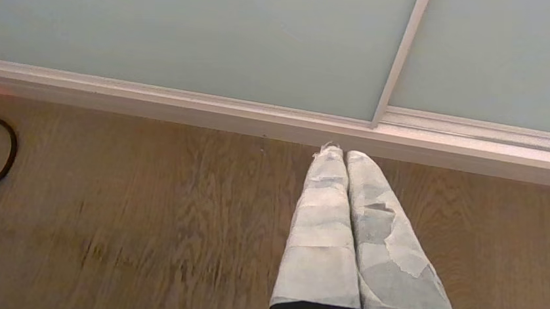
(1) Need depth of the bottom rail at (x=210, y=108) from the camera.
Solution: About 81.6 cm.
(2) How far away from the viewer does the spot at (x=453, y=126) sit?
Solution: About 73.8 cm.
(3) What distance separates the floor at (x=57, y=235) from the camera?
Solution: About 75.6 cm.
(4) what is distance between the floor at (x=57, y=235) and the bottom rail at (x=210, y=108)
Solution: About 35.3 cm.
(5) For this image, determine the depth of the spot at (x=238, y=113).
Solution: About 81.3 cm.
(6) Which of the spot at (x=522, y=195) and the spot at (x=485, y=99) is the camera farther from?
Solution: The spot at (x=522, y=195).
